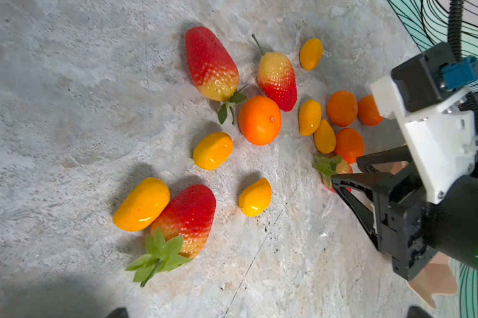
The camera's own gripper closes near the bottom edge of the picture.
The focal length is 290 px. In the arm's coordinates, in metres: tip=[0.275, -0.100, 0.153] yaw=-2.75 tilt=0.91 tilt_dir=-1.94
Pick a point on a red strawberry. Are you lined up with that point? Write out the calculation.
Red strawberry: at (213, 70)
Where the gripper would land if lowered straight down: (138, 259)
Gap right in the image ~ 0.043 m
Gap up in the image ~ 0.131 m
Image right, in the arm's axes = (cos(yaw), sin(yaw)) = (cos(-2.75), sin(-2.75)) = (-0.924, -0.382)
Image up, in the arm's axes = (-sin(yaw), cos(yaw)) = (0.382, -0.924)
Move = gap right * image right + gap up * image up = 0.043 * (-0.924, -0.382) + 0.131 * (0.382, -0.924) = (0.010, -0.137) m
Goal = tip + move = (0.275, -0.100) + (0.010, -0.137) = (0.285, -0.237) m
Distance to move = sqrt(0.010**2 + (-0.137)**2) = 0.137 m
Lined up (within 0.02 m)? 0.137 >= 0.02, so no
